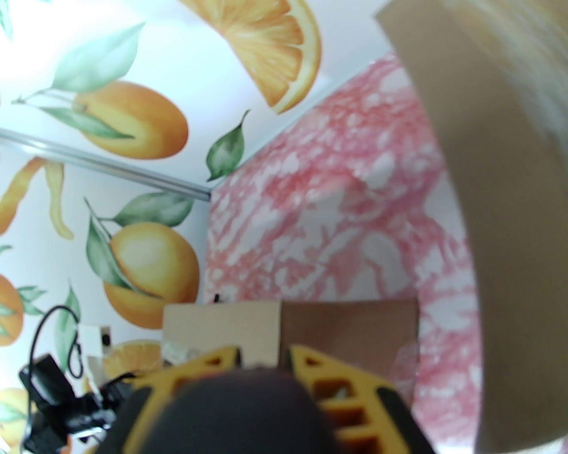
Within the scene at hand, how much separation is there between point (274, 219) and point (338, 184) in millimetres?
145

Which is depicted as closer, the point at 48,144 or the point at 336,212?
the point at 336,212

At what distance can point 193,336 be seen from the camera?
26.9 centimetres

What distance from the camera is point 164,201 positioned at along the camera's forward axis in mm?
778

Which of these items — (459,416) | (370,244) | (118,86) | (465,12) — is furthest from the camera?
(118,86)

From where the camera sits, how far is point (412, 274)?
258mm

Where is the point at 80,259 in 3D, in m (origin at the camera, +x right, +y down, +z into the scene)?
(-0.452, 0.113, 0.605)

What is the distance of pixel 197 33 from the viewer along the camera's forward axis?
1.174 feet

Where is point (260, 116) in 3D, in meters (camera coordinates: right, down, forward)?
(-0.011, -0.183, 0.539)

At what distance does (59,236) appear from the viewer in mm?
584

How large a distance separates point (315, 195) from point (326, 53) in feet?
0.710

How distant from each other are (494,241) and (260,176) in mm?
508

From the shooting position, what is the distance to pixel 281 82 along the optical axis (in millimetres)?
451

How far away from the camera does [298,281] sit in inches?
15.78

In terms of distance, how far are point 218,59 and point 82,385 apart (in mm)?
761

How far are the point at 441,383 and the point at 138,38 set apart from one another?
571mm

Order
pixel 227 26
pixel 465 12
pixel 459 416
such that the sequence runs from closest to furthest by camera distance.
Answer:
pixel 465 12 → pixel 459 416 → pixel 227 26

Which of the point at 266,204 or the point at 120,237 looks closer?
the point at 266,204

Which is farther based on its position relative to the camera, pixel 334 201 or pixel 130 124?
pixel 130 124

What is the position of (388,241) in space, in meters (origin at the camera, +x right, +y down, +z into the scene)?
(0.129, 0.030, 0.293)

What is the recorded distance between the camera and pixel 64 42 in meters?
0.327

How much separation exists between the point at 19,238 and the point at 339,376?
30.12 inches

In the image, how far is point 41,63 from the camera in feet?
1.160
